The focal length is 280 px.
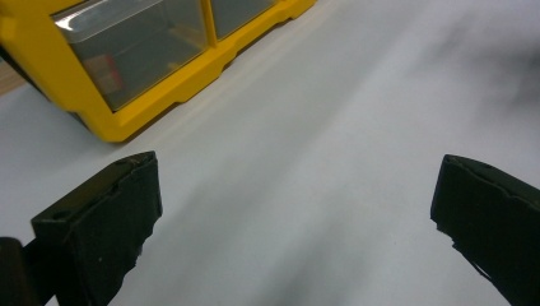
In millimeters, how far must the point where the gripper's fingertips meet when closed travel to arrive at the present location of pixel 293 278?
94

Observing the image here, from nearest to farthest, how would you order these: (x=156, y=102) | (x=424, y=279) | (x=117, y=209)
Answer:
(x=117, y=209)
(x=424, y=279)
(x=156, y=102)

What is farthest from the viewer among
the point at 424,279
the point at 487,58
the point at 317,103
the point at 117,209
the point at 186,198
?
the point at 487,58

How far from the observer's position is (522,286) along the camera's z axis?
6.4 centimetres

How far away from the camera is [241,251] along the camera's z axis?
18.3 centimetres

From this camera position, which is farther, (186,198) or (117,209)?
(186,198)

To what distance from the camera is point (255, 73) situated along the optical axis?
0.946 ft

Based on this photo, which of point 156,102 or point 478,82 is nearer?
point 156,102

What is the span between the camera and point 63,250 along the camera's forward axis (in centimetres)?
5.6

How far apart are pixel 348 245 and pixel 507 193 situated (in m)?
0.13

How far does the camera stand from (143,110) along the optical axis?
227mm

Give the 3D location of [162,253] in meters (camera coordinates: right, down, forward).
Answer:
(-0.071, 0.066, 0.182)

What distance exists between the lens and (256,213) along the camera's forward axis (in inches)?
7.85

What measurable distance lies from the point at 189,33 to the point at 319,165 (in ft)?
0.53

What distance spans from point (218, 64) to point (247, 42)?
0.05 metres

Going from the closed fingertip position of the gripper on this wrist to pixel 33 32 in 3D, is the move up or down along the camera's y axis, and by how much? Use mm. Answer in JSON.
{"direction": "up", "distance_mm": 71}

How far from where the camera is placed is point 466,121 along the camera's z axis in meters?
0.25

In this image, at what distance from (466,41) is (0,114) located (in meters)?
0.50

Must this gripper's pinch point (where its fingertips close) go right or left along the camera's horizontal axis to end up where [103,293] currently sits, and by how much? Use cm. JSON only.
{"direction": "left", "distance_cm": 4.8}

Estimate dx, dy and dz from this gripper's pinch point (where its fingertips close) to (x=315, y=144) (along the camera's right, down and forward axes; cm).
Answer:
(2.9, -1.5, 12.2)

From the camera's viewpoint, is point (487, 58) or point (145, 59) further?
point (487, 58)

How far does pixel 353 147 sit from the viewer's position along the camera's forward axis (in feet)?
0.77

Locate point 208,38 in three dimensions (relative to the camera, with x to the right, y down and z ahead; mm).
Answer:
(-59, -110, 265)

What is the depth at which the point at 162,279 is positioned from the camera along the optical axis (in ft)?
0.56

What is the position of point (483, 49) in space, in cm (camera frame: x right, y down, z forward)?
(24.7, -12.1, 31.8)

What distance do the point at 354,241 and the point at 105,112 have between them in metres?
0.20

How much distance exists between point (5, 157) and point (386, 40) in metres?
0.40
